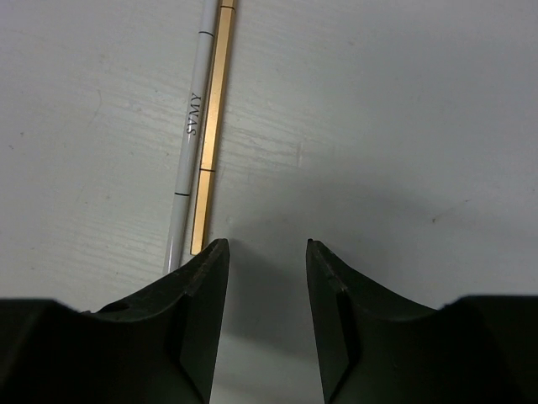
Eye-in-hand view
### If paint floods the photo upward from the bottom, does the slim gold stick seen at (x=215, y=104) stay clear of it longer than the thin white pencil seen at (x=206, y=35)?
no

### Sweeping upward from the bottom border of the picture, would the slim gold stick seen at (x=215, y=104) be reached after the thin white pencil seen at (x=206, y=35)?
no

